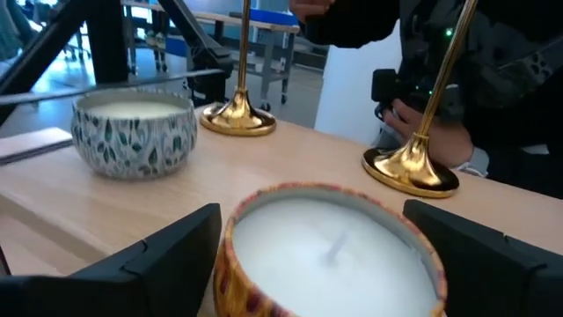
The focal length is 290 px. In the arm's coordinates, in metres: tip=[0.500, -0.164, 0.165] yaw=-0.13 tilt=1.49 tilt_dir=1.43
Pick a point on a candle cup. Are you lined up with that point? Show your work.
Candle cup: at (247, 296)
Spot straight below the gripper: (302, 255)
Error right in the image ≈ -0.019 m
Error up in the image ≈ -0.049 m
Image right, in the arm's axes = (cos(yaw), sin(yaw)) = (cos(-0.13), sin(-0.13)) = (0.992, -0.130)
Image up, in the arm's axes = (-sin(yaw), cos(yaw)) = (0.130, 0.992)
Move = error right × image right + error up × image up = -0.019 × (0.992, -0.130) + (-0.049) × (0.130, 0.992) = (-0.025, -0.046) m
New position = tip + move = (0.500, -0.164) + (-0.025, -0.046) = (0.475, -0.210) m
Distance to move = √((-0.025)² + (-0.046)²) = 0.052 m
Lined up (within 0.02 m)? 0.052 ≥ 0.02, so no
